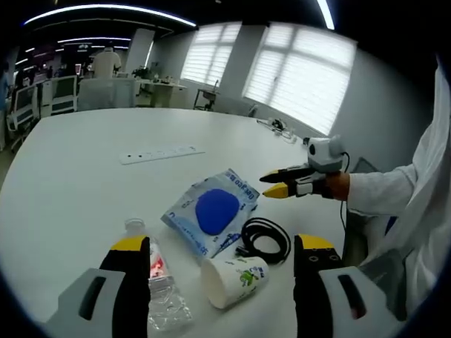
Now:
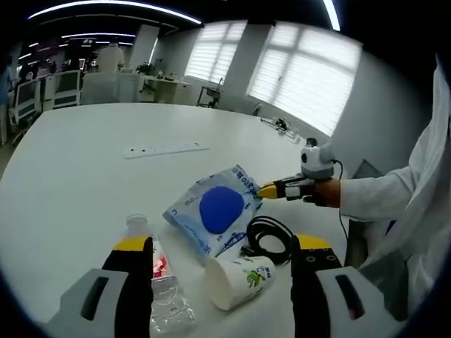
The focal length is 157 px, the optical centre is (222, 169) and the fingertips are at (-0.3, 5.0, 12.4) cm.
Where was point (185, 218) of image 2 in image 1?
[182, 220]
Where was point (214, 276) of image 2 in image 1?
[209, 276]
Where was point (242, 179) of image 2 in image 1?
[236, 182]
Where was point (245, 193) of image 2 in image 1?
[240, 195]
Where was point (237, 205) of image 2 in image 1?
[232, 207]
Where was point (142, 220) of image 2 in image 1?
[139, 224]
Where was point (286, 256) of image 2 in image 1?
[281, 256]
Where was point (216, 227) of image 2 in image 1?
[212, 228]
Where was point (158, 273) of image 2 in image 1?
[155, 273]
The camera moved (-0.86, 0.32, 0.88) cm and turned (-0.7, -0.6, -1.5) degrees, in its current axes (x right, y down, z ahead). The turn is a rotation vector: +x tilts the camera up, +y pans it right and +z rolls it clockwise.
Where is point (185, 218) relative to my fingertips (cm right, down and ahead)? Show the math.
Match in image 1: (182, 220)
Lens distortion: small
Without the rotation = (182, 220) rotated by (0.7, 0.6, 1.5) degrees = (183, 217)
Disparity in x = 183 - 185 = -2 px, too small to triangulate
Depth: about 23.6 cm
Right of the camera: about -5.9 cm
Down from the camera: about 7.7 cm
Offset = (right, down, depth) - fingertips = (-5.9, 7.7, 23.6) - (-0.3, 5.0, 12.4) = (-5.6, 2.7, 11.2) cm
Between the fingers? no
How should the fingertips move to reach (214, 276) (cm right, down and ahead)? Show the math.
Match in image 1: (209, 276)
Lens distortion: too large to triangulate
Depth: about 17.1 cm
Right of the camera: about -1.1 cm
Down from the camera: about 14.1 cm
Offset = (right, down, depth) - fingertips = (-1.1, 14.1, 17.1) - (-0.3, 5.0, 12.4) = (-0.8, 9.1, 4.7) cm
Between the fingers? no
